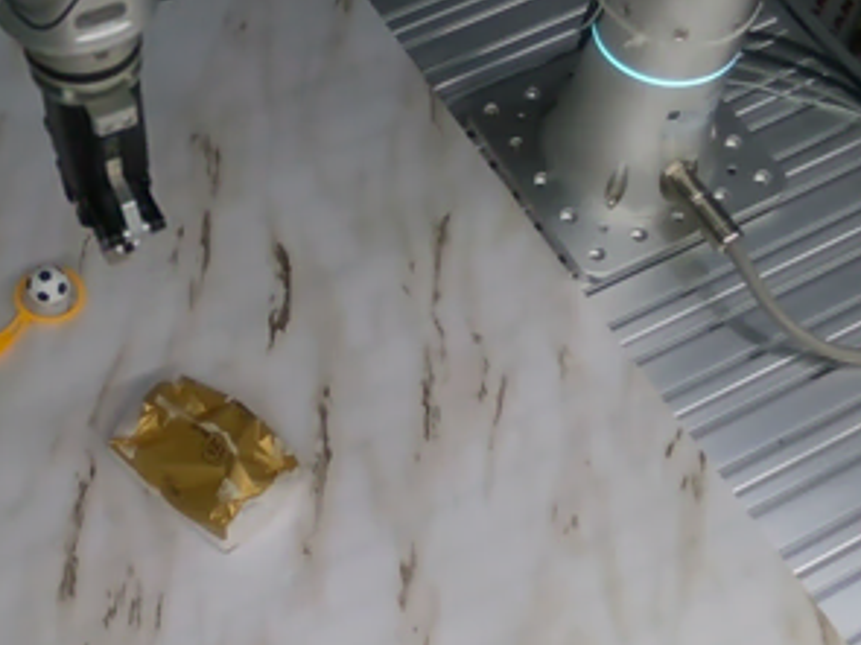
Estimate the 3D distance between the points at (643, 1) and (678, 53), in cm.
5.5
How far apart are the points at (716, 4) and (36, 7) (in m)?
0.543
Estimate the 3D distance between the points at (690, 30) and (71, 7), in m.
0.529
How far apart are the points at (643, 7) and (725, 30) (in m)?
0.067
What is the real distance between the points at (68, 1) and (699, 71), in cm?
57.2
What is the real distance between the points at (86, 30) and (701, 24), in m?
0.519
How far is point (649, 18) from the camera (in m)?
1.036
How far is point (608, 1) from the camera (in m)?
1.067
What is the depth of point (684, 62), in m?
1.064
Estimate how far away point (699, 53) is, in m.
1.056
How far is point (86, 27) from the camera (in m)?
0.727
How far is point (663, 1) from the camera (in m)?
1.016
